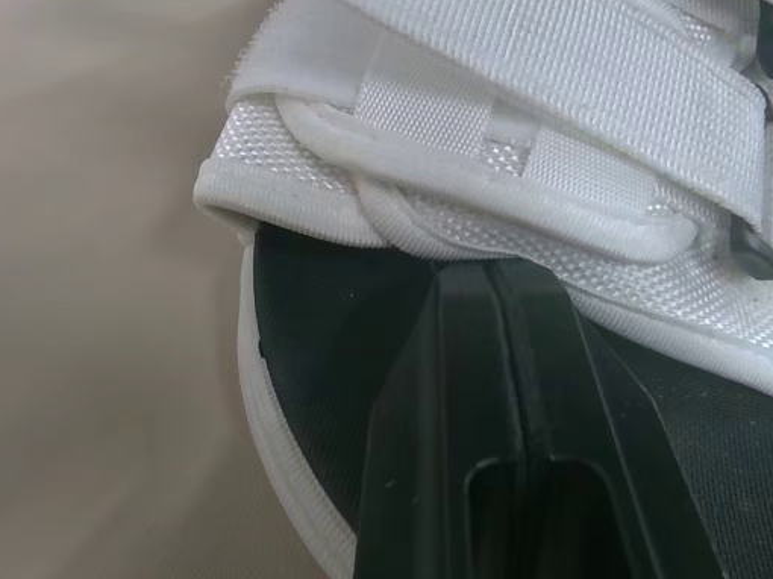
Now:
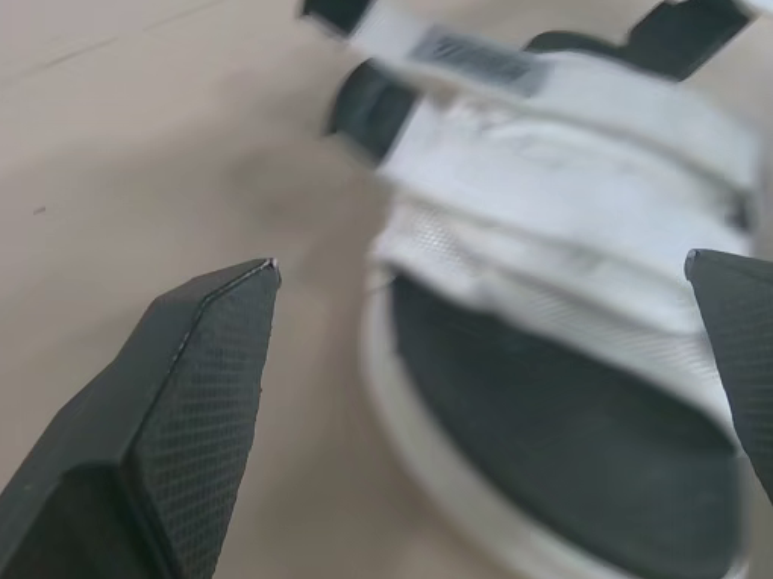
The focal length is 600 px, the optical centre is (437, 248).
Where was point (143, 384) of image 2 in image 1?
on the gripper
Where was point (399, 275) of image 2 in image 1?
moved
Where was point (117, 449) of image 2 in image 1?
on the gripper
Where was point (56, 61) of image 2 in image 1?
out of view
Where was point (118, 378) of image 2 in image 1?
on the gripper
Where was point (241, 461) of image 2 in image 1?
on the gripper
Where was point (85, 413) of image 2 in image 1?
on the gripper
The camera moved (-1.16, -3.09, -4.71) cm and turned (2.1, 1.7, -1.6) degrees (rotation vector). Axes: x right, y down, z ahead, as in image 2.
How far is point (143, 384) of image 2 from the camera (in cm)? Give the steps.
In image 1: it moves with the camera, so can't triangulate
Estimated depth ≈ 6.2 cm
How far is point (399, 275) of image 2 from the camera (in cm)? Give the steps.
In image 1: it moved, so can't triangulate
Estimated depth ≈ 14.3 cm
